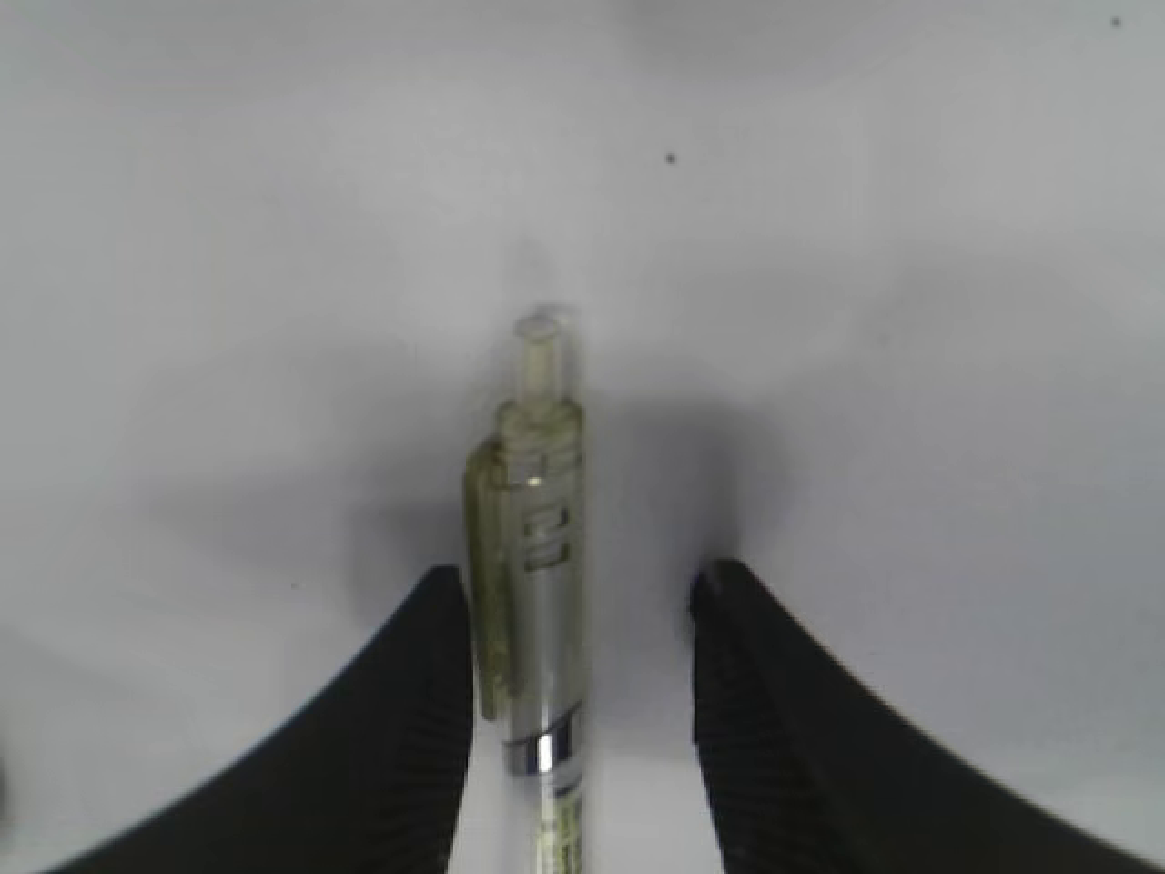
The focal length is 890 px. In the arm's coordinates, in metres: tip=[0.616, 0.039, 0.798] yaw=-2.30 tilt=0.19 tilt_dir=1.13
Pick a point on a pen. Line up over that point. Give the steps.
Pen: at (536, 601)
Going straight down, the gripper lands at: (577, 589)
Error right in the image ≈ -0.004 m
Error up in the image ≈ 0.003 m
Image right, in the arm's axes = (cos(yaw), sin(yaw)) = (cos(-2.30), sin(-2.30)) = (-0.666, -0.746)
Image up, in the arm's axes = (-sin(yaw), cos(yaw)) = (0.746, -0.666)
Move = error right · image right + error up · image up = -0.004 · (-0.666, -0.746) + 0.003 · (0.746, -0.666) = (0.005, 0.001) m
Target = tip + move = (0.616, 0.039) + (0.005, 0.001) = (0.621, 0.040) m
Length of the move = √(0.005² + 0.001²) = 0.005 m
Lined up to begin with (within 0.02 m)? 0.005 < 0.02, so yes
